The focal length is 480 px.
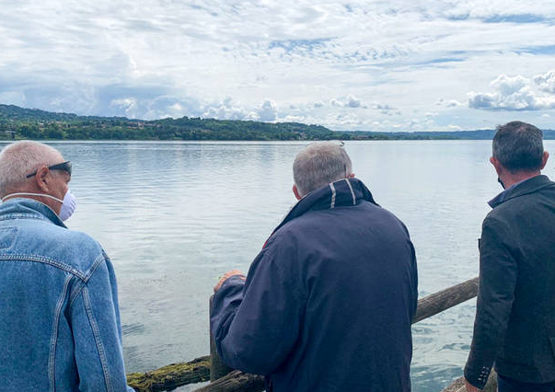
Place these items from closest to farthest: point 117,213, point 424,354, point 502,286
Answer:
1. point 502,286
2. point 424,354
3. point 117,213

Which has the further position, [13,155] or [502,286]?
[502,286]

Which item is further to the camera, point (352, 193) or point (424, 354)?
point (424, 354)

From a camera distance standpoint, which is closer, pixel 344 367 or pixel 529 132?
pixel 344 367

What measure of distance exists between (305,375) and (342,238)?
682 mm

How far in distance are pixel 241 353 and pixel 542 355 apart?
1993mm

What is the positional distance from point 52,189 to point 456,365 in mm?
9077

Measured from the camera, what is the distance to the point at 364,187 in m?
2.47

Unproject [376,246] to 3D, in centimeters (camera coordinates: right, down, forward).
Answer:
(48, 24, 231)

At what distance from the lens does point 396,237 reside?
7.87 feet

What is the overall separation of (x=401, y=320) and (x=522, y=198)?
129cm

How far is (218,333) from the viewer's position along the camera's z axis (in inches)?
97.8

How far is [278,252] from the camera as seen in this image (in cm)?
223

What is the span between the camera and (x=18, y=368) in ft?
6.83

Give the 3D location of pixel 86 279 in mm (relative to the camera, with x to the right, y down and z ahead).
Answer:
(-837, 366, 2122)

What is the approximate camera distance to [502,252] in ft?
9.63

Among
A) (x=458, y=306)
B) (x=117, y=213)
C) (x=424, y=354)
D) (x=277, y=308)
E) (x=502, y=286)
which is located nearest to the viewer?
(x=277, y=308)

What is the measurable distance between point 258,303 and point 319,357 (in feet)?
1.30

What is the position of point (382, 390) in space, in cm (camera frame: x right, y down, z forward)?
(50, 93, 230)

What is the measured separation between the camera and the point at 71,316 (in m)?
2.13

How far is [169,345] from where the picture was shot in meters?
10.3

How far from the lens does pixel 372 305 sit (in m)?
2.27

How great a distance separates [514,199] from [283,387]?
187 centimetres
